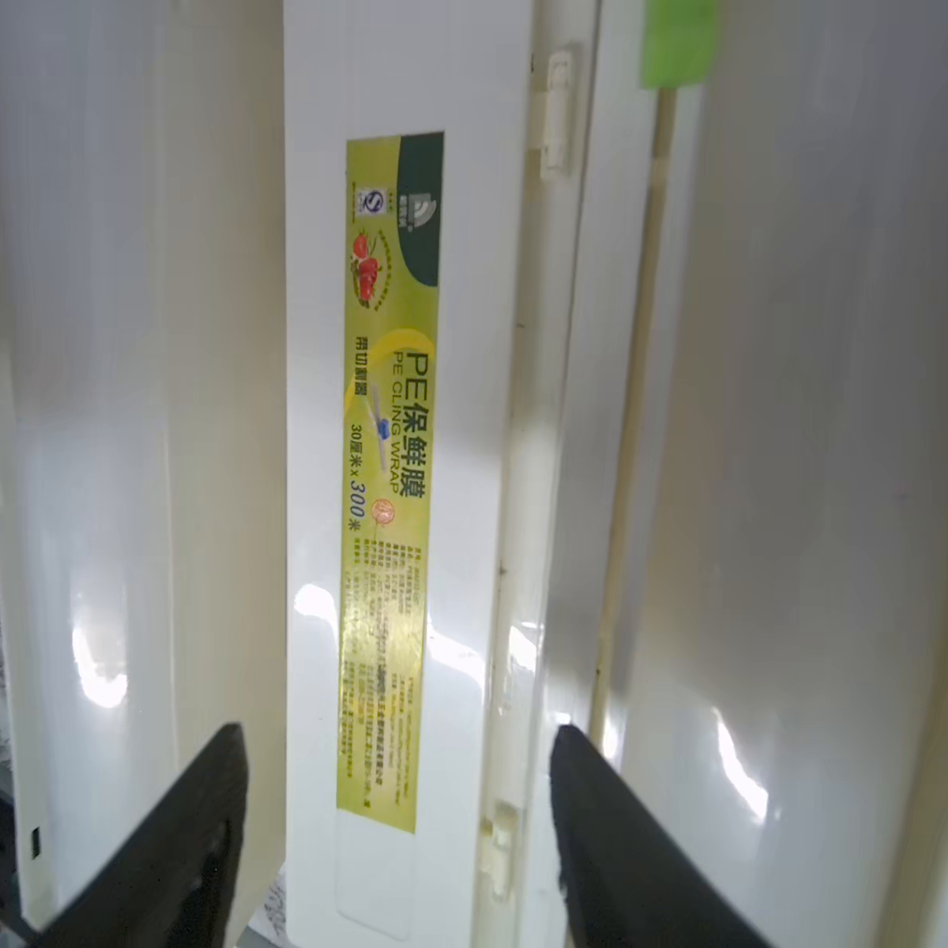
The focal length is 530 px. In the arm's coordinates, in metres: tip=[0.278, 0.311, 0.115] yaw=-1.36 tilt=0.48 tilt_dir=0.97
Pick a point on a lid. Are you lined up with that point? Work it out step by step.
Lid: at (393, 459)
Where the gripper would land: (459, 669)
Error right in the picture ≈ -0.016 m
Error up in the picture ≈ 0.047 m
Picture right, in the arm's axes = (cos(yaw), sin(yaw)) = (cos(-1.36), sin(-1.36)) = (0.209, -0.978)
Picture up, in the arm's axes = (-sin(yaw), cos(yaw)) = (0.978, 0.209)
Move = error right * picture right + error up * picture up = -0.016 * (0.209, -0.978) + 0.047 * (0.978, 0.209) = (0.043, 0.025) m
New position = tip + move = (0.278, 0.311) + (0.043, 0.025) = (0.321, 0.336) m
Length of the move = sqrt(0.043^2 + 0.025^2) = 0.050 m
Lined up (within 0.02 m)? 0.050 >= 0.02, so no
